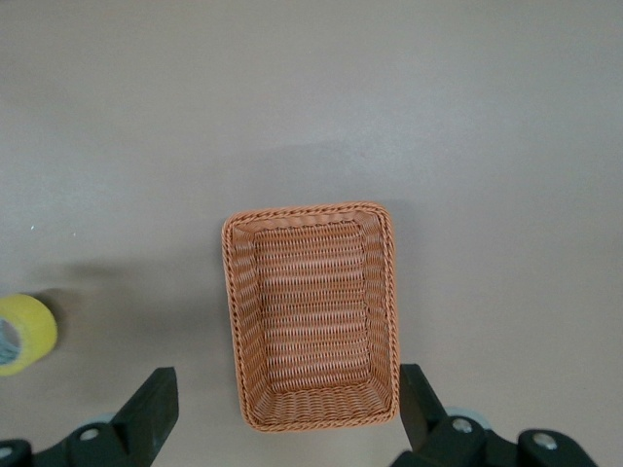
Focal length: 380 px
How far is the basket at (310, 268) beyond where the jaws currently end, along the gripper axis?
around 0.43 m
